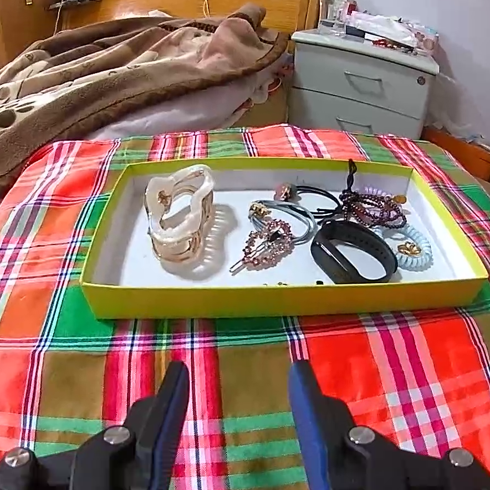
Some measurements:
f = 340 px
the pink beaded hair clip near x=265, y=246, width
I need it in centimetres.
2.8 centimeters

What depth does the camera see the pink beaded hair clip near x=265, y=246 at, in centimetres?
24.3 centimeters

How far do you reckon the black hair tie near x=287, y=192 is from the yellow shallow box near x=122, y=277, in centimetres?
15.4 centimeters

